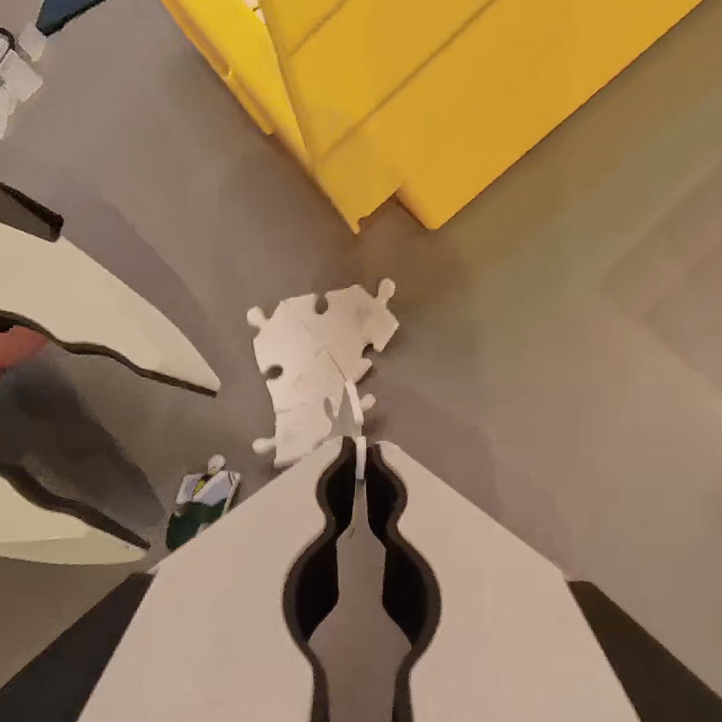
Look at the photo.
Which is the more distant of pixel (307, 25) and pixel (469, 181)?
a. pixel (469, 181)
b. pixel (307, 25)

a.

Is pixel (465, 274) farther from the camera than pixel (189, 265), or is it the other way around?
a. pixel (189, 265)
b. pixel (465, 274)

a.

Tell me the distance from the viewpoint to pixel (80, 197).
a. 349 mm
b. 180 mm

a.

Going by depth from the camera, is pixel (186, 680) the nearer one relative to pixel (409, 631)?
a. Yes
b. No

a.

